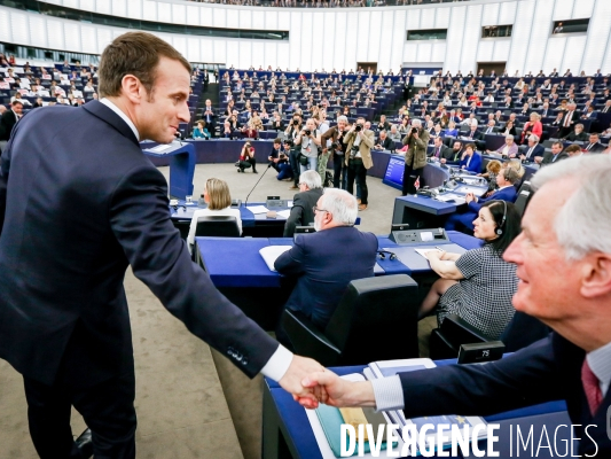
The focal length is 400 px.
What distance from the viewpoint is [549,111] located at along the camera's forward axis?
11623 mm

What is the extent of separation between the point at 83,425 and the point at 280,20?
23788mm

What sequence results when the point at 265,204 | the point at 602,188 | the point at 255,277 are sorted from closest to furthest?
the point at 602,188, the point at 255,277, the point at 265,204

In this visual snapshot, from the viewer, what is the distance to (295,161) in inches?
325

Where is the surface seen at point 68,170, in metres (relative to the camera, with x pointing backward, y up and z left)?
(-1.03, 0.15, 0.61)

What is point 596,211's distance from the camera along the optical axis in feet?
2.22

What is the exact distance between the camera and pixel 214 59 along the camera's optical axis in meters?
22.2

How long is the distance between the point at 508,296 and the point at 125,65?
7.18 feet

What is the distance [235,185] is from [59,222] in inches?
286

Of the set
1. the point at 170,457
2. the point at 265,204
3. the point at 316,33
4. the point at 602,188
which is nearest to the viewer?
the point at 602,188

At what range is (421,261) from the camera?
9.64 ft

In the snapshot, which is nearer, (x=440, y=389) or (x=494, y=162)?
(x=440, y=389)

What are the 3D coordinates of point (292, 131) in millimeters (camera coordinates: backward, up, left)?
(-9230, 2241, 292)

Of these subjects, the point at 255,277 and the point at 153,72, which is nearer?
the point at 153,72

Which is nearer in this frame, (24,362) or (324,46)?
(24,362)

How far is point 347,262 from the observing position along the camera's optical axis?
2226 millimetres

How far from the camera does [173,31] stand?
21.3 meters

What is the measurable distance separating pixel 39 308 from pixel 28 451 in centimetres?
118

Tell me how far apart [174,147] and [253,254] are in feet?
11.0

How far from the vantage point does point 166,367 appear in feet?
8.37

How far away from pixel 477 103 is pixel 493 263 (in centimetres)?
1262

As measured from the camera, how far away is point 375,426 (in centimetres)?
114

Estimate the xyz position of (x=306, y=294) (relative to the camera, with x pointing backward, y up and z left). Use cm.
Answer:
(-232, -37, -1)
